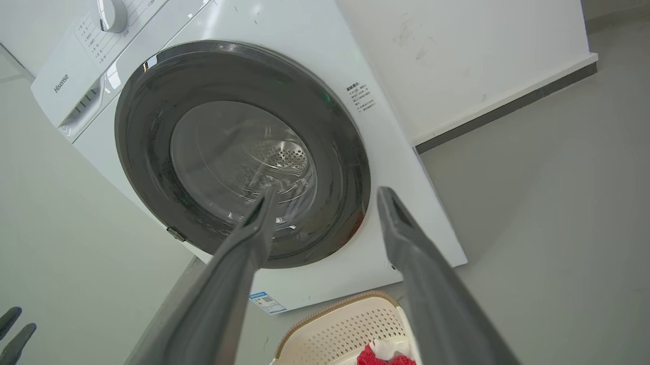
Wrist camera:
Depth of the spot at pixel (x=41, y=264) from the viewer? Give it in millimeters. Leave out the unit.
903
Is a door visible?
yes
